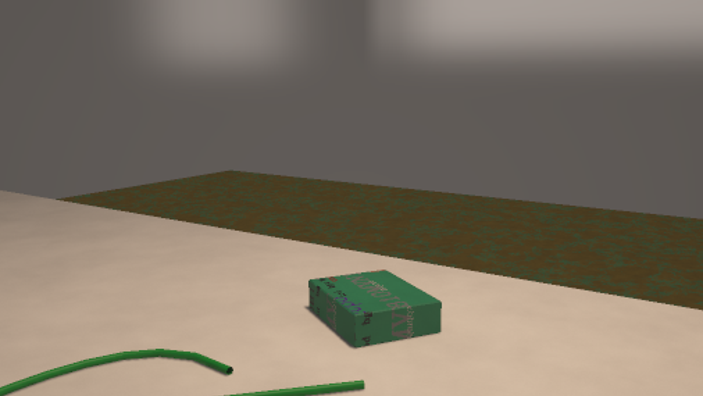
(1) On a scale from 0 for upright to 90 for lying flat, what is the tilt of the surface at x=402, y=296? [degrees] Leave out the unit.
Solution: 90
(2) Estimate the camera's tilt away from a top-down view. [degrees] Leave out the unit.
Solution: 80
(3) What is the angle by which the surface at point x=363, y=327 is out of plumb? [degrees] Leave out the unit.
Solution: 0
